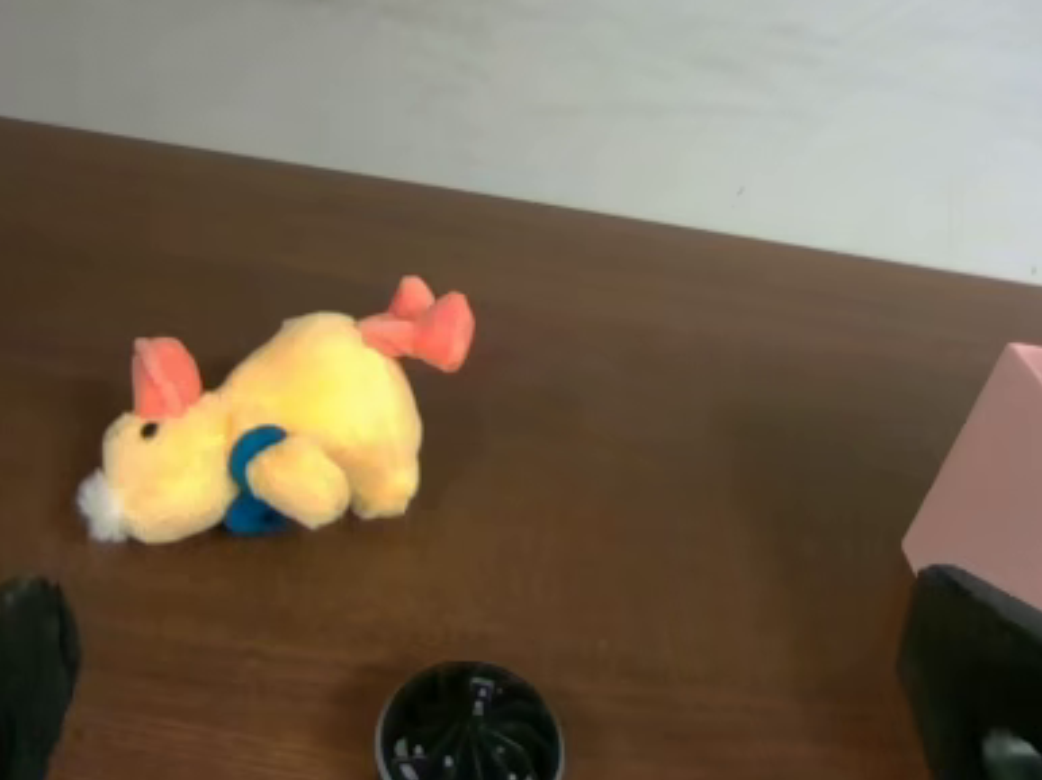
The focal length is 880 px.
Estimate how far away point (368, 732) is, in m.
0.261
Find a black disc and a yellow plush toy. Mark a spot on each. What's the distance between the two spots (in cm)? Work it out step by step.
Black disc: at (471, 735), depth ~ 23.7 cm
Yellow plush toy: at (271, 452), depth ~ 30.0 cm
Gap across the image ~ 9.7 cm
Depth gap = 30.0 - 23.7 = 6.3 cm
Straight-line distance = sqrt(gap across the image**2 + depth gap**2) = sqrt(9.7**2 + 6.3**2) = 11.6 cm
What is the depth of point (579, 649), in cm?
29.8
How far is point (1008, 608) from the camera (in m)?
0.079
